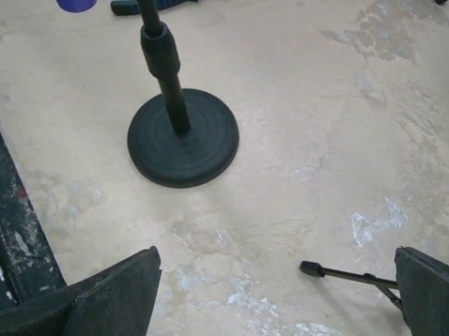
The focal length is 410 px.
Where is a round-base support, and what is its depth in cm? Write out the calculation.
Position in the image: (180, 160)
Edges: (128, 150), (237, 127)
Size in the image = √((237 − 128)² + (150 − 127)²) = 111 px
Physical size ≈ 10.8 cm
Depth = focal length × physical size / size in the image = 410 × 10.8 / 111 = 39.9 cm
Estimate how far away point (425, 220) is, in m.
0.40
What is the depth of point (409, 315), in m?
0.13
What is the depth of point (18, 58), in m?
0.45
